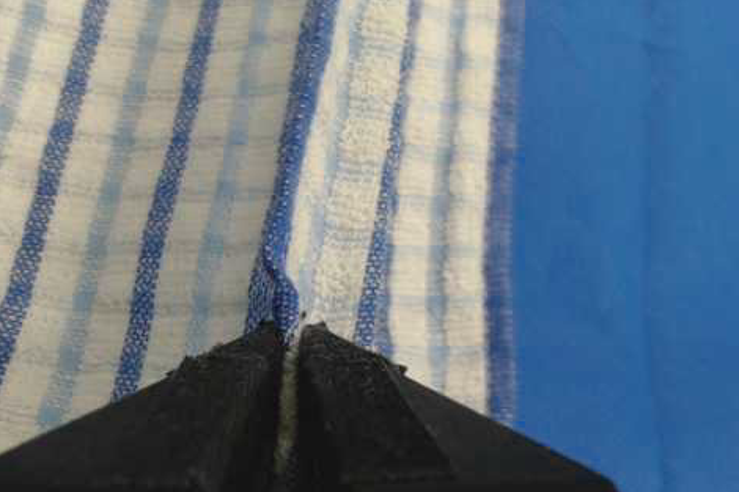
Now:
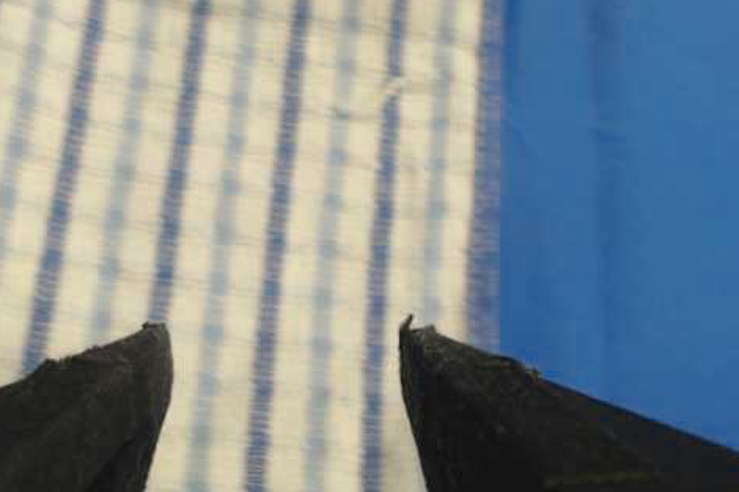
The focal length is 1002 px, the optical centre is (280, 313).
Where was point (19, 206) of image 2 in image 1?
[31, 72]
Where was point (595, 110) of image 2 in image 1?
[642, 12]
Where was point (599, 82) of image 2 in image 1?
out of view
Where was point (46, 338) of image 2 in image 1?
[54, 213]
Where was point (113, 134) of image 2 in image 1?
[134, 3]
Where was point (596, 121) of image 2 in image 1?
[643, 24]
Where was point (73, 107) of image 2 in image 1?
out of view
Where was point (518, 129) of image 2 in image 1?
[561, 26]
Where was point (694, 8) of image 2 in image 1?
out of view
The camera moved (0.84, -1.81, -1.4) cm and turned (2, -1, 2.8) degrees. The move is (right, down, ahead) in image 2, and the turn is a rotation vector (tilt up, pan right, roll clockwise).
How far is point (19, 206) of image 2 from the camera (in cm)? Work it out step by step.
Match in image 1: (31, 72)
Lens distortion: small
With the camera's turn undone = (31, 72) rotated by (-2, 1, -2.8) degrees = (41, 121)
Parallax in y = 121 - 206 = -85 px
Pixels from centre = 121 - 313 = -192 px
Depth = (focal length * move down - pixels from centre * move ahead) / parallax = (1002 * (-1.81) - (-192) * (-1.4)) / (-85) = (-1813.62 - 268.8) / (-85) = -2082.42 / (-85) = 24.5 cm
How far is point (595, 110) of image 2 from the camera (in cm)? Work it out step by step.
Match in image 1: (642, 12)
Lens distortion: small
With the camera's turn undone = (642, 12) rotated by (-2, 1, -2.8) degrees = (644, 30)
Parallax in y = 30 - 110 = -80 px
Pixels from centre = 30 - 313 = -283 px
Depth = (focal length * move down - pixels from centre * move ahead) / parallax = (1002 * (-1.81) - (-283) * (-1.4)) / (-80) = (-1813.62 - 396.2) / (-80) = -2209.82 / (-80) = 27.6 cm
